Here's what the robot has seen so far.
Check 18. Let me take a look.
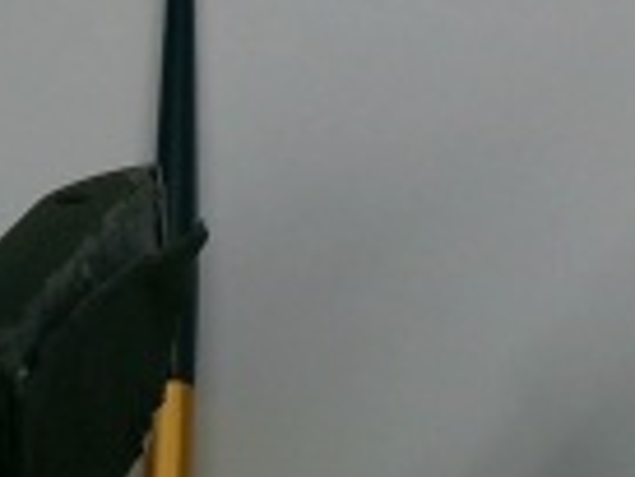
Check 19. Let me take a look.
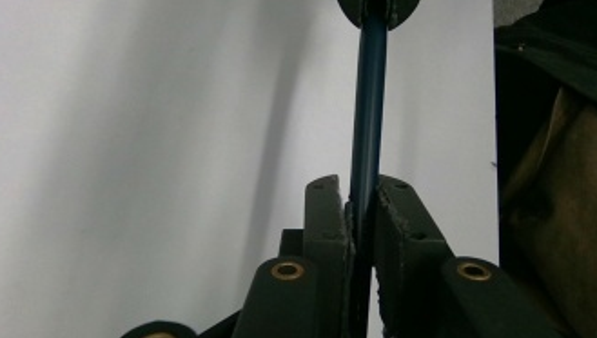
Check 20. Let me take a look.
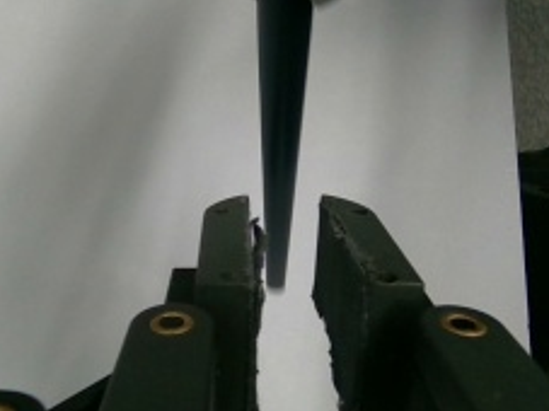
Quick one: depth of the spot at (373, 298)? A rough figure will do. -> The camera is separated from the spot at (373, 298) by 3 in.
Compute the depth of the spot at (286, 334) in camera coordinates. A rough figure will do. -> The distance between the lens and the spot at (286, 334) is 7 in.
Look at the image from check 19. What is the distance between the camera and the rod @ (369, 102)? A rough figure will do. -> The range from the camera to the rod @ (369, 102) is 4 in.
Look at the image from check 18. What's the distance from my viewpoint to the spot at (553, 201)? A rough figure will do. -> The depth of the spot at (553, 201) is 7 in.
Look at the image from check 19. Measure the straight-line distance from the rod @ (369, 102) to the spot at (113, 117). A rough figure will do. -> distance from the rod @ (369, 102) to the spot at (113, 117) is roughly 5 in
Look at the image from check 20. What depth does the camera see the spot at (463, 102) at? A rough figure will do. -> The photo places the spot at (463, 102) at a depth of 9 in.
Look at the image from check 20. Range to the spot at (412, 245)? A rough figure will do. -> The camera sees the spot at (412, 245) at a depth of 8 in.
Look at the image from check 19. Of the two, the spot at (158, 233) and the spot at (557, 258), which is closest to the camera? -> Between the spot at (158, 233) and the spot at (557, 258), the one closer to the camera is the spot at (158, 233).
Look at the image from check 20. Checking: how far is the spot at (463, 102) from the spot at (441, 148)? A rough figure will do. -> Between the spot at (463, 102) and the spot at (441, 148), the distance is 1 in.
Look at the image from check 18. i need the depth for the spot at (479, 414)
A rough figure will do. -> The distance between the camera and the spot at (479, 414) comes out to 6 in.
